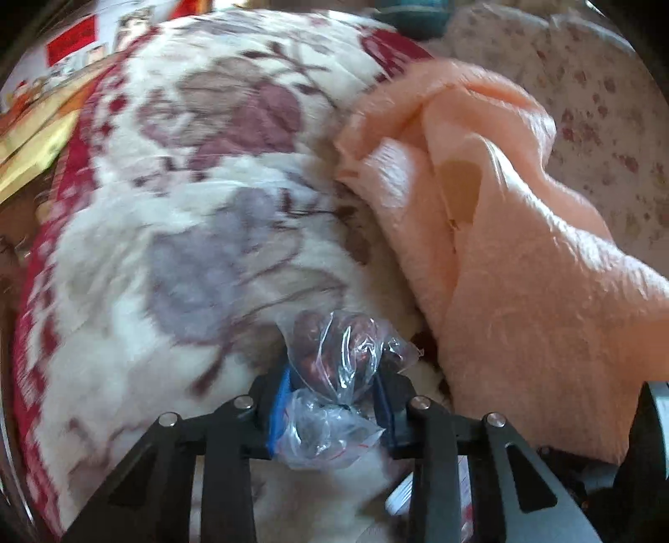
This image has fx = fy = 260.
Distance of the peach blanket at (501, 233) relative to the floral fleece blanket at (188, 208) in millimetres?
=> 192 millimetres
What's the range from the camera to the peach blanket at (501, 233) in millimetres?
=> 104 millimetres
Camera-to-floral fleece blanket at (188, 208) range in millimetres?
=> 153 millimetres
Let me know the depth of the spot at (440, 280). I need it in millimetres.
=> 143 millimetres
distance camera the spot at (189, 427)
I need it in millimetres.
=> 66 millimetres
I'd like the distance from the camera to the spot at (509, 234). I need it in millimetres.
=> 101 millimetres
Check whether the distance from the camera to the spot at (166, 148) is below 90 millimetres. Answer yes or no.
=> no
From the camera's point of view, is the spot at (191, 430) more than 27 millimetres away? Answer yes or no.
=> yes
